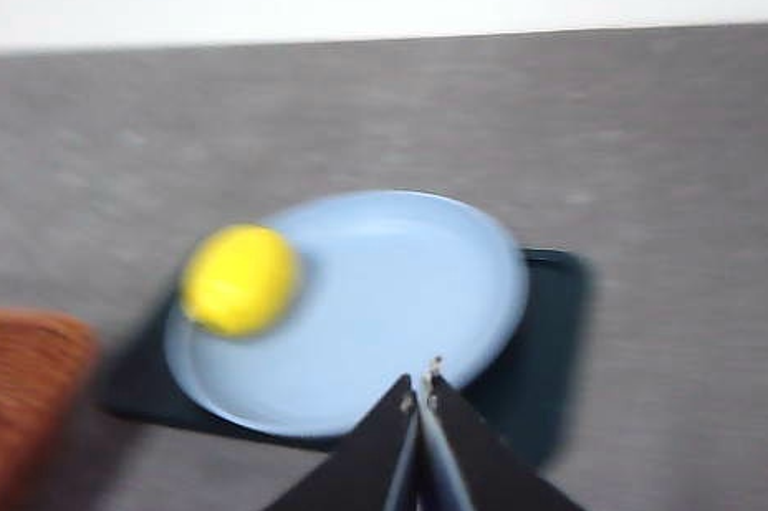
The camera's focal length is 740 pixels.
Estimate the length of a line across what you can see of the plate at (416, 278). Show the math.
Actual size ≈ 20.4 cm
Edge pixels: (174, 376), (515, 243)
Size in the image = sqrt((515 - 174)^2 + (376 - 243)^2) = 366 px
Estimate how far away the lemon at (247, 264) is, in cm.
44.1
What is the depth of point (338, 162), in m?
0.61
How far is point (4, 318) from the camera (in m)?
0.40
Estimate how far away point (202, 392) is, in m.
0.40
